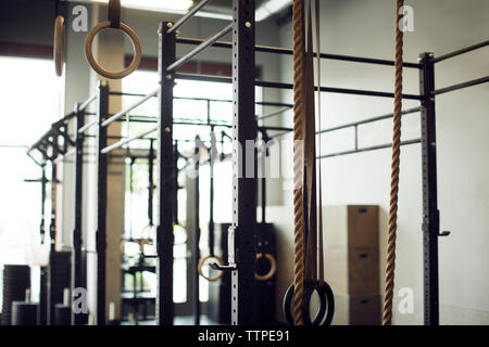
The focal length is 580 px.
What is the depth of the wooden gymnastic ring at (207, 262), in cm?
423.8
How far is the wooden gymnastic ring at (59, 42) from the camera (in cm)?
279.3
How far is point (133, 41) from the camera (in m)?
2.590
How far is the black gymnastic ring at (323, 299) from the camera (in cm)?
161.0
